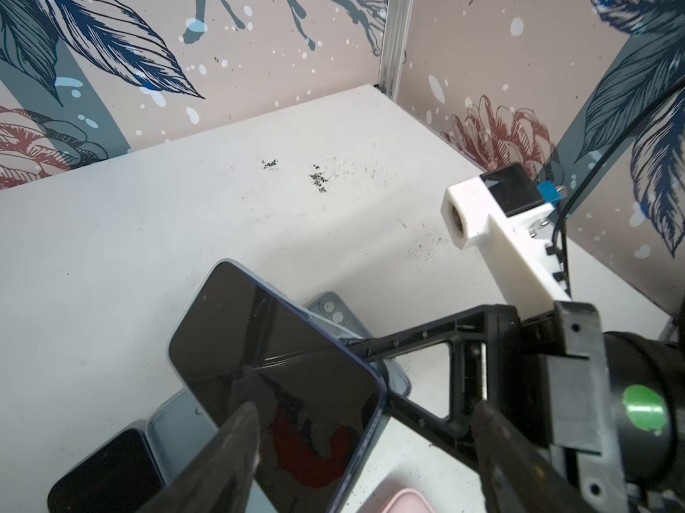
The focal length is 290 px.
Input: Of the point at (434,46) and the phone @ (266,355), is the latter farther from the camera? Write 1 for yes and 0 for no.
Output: 0
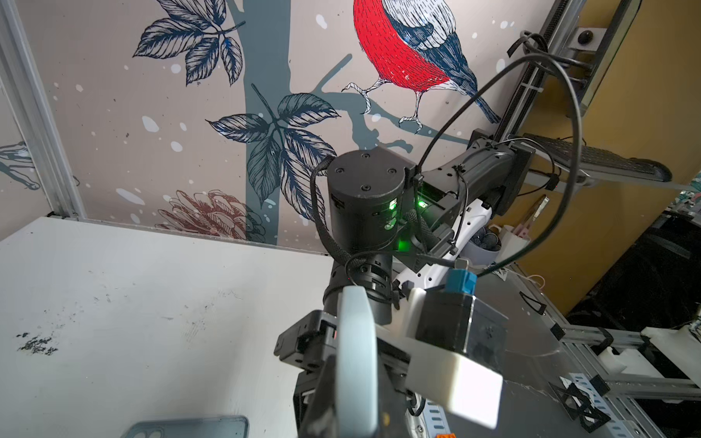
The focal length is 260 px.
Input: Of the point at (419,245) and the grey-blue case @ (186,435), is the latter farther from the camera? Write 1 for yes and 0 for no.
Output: 1
